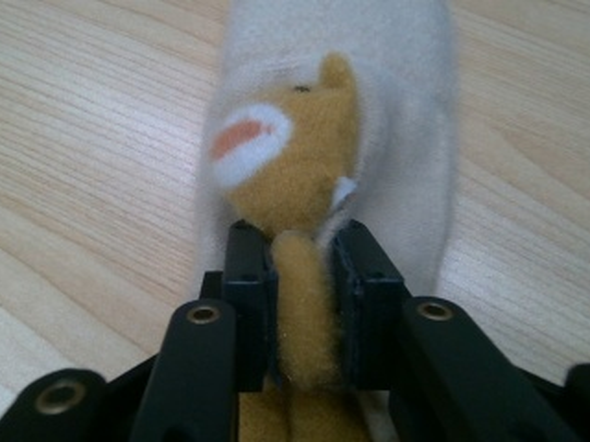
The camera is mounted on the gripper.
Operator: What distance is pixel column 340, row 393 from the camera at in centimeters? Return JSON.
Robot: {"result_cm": 8.4}
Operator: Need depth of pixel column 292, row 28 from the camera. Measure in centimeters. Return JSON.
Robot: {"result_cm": 13.2}
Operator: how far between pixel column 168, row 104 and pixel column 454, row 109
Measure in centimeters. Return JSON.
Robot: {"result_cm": 9.5}
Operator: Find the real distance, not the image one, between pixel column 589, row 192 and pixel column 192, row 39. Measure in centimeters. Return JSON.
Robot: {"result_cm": 14.4}
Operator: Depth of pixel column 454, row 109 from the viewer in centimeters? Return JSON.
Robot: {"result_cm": 13.4}
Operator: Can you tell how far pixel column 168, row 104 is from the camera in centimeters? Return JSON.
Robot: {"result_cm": 13.6}
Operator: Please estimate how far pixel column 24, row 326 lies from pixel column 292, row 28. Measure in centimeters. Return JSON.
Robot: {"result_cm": 12.3}
